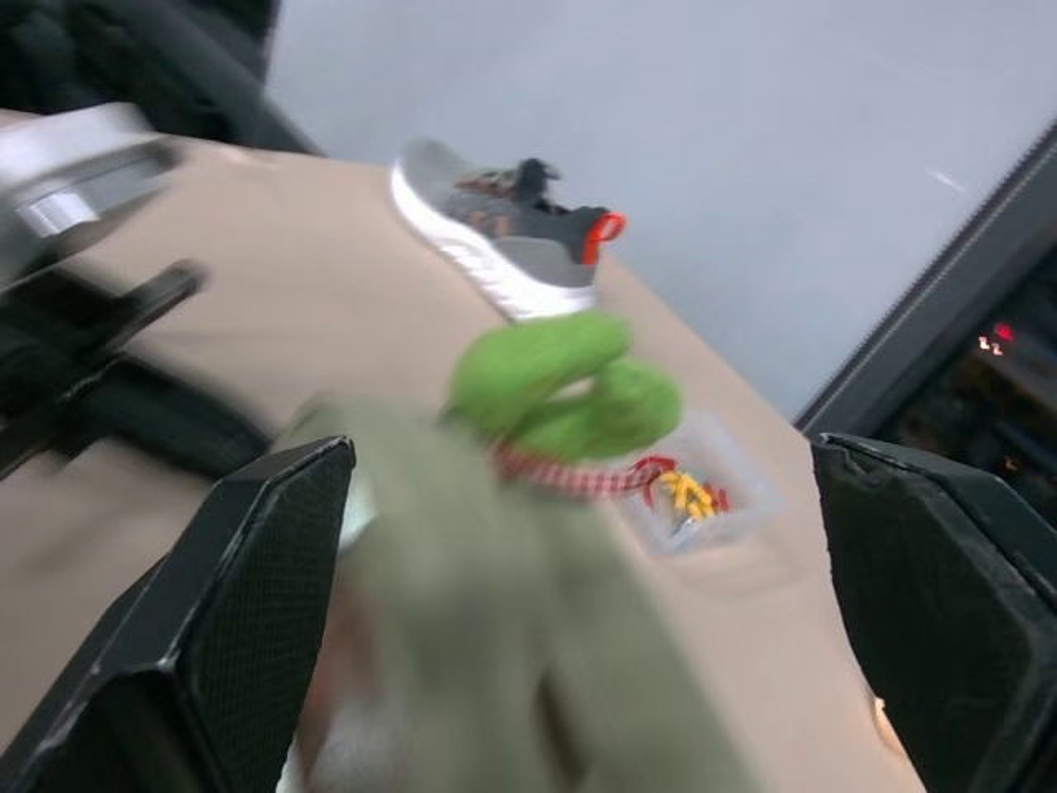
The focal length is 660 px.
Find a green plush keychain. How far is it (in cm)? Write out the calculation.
Location: (555, 389)
Endpoints: (551, 319), (574, 461)
Size in pixels = √((574 - 551)² + (461 - 319)²) = 144 px
Real size ≈ 5.3 cm
Depth = focal length × real size / size in pixels = 660 × 5.3 / 144 = 24.3 cm
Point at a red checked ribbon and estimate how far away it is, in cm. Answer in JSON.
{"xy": [507, 458], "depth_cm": 23.6}
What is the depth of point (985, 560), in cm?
6.4
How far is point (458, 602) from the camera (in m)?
0.176
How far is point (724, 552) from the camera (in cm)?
45.5
